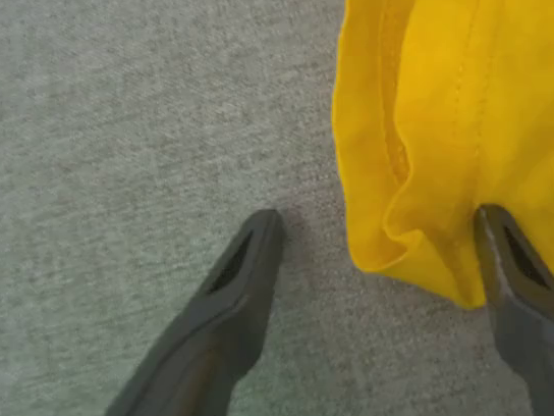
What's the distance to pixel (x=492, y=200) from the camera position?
0.09 m

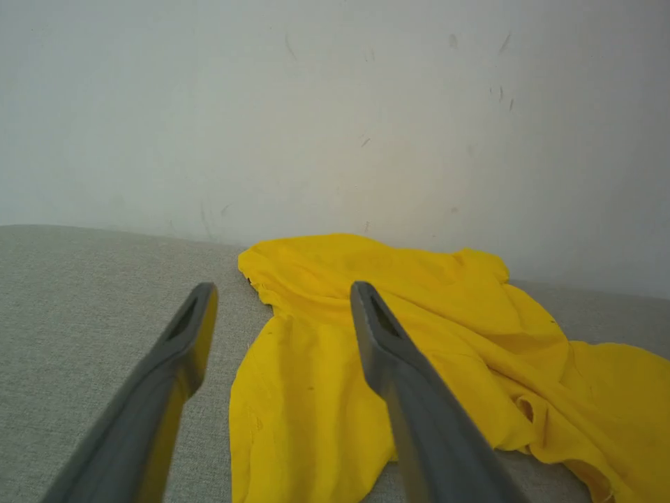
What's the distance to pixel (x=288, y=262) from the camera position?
0.34 m

